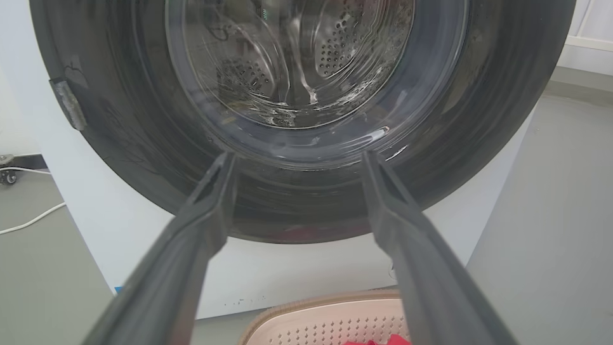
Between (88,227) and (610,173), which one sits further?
(610,173)

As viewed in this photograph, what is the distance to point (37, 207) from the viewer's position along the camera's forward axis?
803 millimetres

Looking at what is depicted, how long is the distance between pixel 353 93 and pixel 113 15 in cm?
27.7

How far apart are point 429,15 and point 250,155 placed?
0.264 metres

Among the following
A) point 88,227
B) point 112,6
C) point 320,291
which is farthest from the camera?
point 320,291

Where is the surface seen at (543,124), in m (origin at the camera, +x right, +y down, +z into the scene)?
(0.892, -0.179, 1.141)

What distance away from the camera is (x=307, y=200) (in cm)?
38.5

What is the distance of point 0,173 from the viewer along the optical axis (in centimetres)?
86.8

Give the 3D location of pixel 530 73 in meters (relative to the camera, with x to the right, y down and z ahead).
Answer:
(0.239, -0.105, 0.319)

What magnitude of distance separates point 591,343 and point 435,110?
534 mm

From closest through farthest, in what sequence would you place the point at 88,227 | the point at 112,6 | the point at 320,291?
the point at 112,6
the point at 88,227
the point at 320,291

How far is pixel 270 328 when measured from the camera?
43.4cm

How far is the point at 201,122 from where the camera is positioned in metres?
0.341

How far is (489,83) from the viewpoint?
329mm

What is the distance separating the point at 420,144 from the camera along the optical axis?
370 millimetres

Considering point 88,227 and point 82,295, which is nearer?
point 88,227

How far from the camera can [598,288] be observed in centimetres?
61.8

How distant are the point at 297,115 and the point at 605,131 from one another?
4.300 ft

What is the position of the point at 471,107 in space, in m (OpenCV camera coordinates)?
(0.185, -0.073, 0.344)

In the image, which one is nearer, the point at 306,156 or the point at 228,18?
the point at 228,18

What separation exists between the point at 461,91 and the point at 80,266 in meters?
0.785

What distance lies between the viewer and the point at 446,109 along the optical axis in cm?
35.1

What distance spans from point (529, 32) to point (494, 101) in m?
0.077
